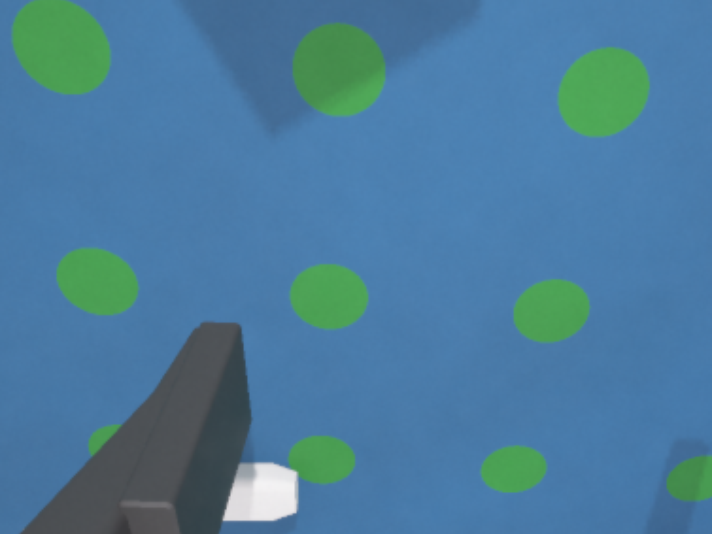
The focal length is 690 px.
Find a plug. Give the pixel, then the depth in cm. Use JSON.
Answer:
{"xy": [263, 493], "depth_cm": 16.9}

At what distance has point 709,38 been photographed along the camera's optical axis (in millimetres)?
119

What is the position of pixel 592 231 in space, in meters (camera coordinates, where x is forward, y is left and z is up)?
(0.139, -0.049, 0.007)

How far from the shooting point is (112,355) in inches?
6.30

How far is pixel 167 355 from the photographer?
159 mm

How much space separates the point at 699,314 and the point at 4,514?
0.181m

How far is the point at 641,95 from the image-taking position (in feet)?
0.408

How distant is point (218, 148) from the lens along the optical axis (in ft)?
0.438

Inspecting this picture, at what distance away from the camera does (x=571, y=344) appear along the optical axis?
6.05 inches

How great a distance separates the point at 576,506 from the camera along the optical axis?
0.592 feet

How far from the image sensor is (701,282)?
14.4cm

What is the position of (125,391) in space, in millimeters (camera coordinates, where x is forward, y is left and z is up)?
(165, 53, -29)
